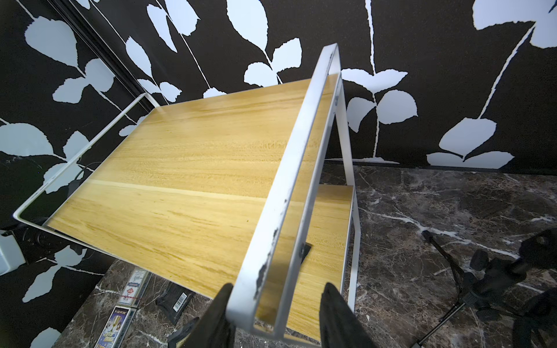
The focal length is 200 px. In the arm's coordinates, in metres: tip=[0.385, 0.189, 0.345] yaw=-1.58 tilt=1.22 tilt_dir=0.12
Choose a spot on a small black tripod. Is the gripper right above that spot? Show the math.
Small black tripod: at (480, 293)
Where the gripper would land: (277, 290)
Error right in the picture ≈ 0.191 m
Error up in the picture ≈ 0.044 m
Picture right, in the arm's axes = (cos(yaw), sin(yaw)) = (cos(-1.58), sin(-1.58)) = (-0.009, -1.000)
Picture up, in the arm's axes = (-sin(yaw), cos(yaw)) = (1.000, -0.009)
Move = error right * picture right + error up * picture up = 0.191 * (-0.009, -1.000) + 0.044 * (1.000, -0.009) = (0.042, -0.191) m
Target = tip + move = (0.385, 0.189) + (0.042, -0.191) = (0.427, -0.002) m
Length of the move = sqrt(0.042^2 + (-0.191)^2) = 0.196 m
Lined up (within 0.02 m)? 0.196 >= 0.02, so no
